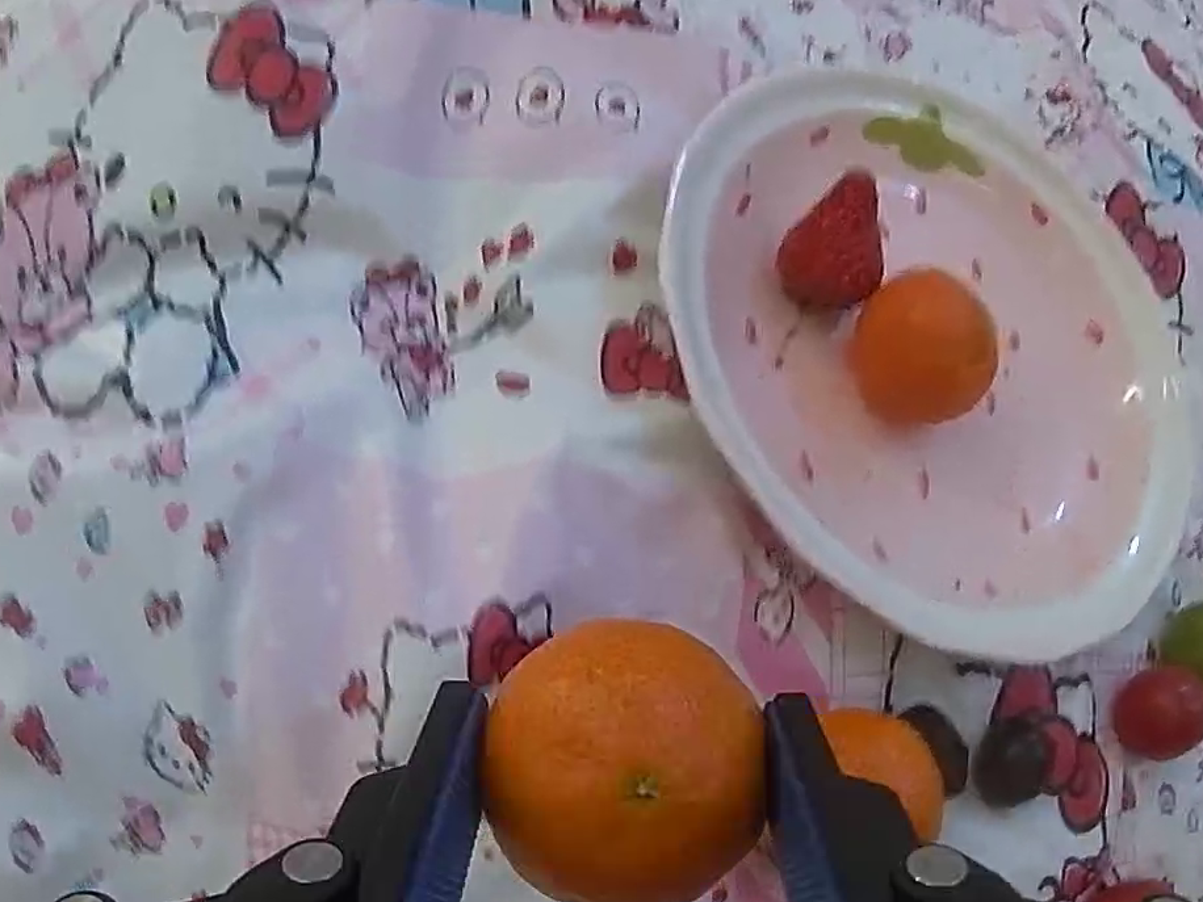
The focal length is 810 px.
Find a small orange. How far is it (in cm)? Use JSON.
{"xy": [619, 739], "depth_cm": 9.9}
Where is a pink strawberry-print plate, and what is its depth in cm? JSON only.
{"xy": [1006, 532], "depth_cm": 23.3}
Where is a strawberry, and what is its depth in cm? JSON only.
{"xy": [830, 265], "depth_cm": 21.7}
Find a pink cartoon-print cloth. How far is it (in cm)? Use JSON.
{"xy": [181, 365], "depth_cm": 17.4}
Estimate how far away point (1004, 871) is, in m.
0.191
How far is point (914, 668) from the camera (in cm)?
20.8
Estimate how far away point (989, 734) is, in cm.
20.5
